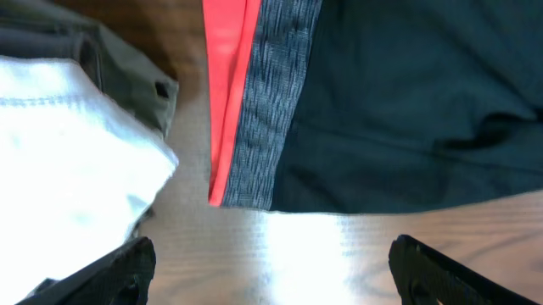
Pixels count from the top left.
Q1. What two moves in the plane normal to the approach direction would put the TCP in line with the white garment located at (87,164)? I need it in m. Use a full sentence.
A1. The gripper is lined up with the white garment once it moves 0.077 m left and 0.017 m up.

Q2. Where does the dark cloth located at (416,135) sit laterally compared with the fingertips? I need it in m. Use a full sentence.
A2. The side offset from the fingertips to the dark cloth located at (416,135) works out to 0.112 m right.

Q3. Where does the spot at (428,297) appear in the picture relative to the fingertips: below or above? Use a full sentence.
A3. In the picture, the spot at (428,297) is below the fingertips.

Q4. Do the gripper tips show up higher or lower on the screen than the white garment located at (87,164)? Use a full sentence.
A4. The gripper tips are lower in the photo.

